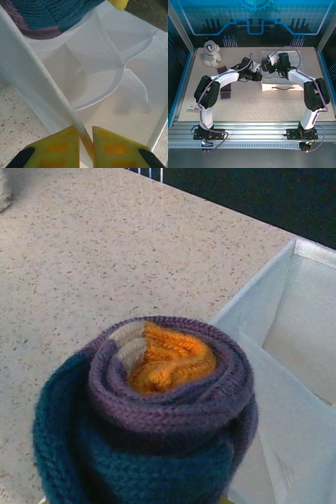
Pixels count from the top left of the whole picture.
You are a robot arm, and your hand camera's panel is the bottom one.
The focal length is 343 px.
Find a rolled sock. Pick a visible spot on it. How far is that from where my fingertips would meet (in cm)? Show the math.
Where the fingertips would meet: pixel (140, 499), depth ≈ 9.3 cm
Rolled sock: pixel (152, 421), depth ≈ 5.9 cm
Forward = object depth - fingertip depth = 5.9 - 9.3 = -3.4 cm
Right of the fingertips ≈ 0.1 cm
Down from the fingertips ≈ -2.6 cm
Distance = √(forward² + right² + down²) = √((-3.4)² + 0.1² + (-2.6)²) = 4.3 cm
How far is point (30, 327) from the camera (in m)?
0.312
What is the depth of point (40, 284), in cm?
34.1
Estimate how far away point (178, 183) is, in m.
0.409
